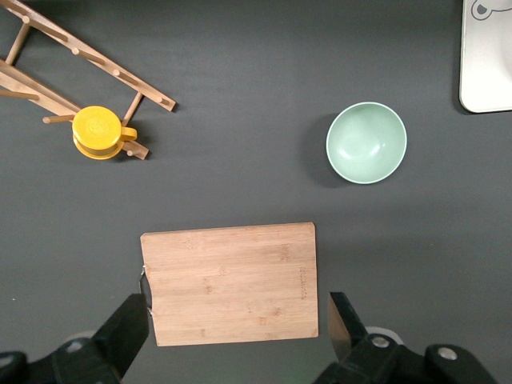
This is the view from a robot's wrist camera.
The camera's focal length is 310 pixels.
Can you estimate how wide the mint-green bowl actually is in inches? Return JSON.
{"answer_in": 5.3}

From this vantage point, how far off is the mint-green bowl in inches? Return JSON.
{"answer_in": 21.9}

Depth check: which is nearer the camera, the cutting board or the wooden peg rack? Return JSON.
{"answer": "wooden peg rack"}

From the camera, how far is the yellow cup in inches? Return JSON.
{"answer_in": 18.1}

